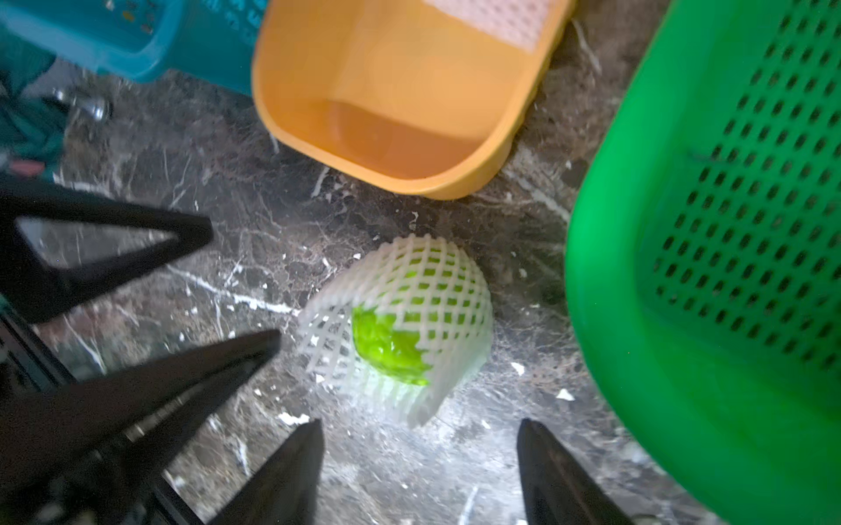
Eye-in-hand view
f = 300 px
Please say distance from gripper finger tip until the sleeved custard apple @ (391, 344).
1.6 in
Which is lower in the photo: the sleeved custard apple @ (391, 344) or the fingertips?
the fingertips
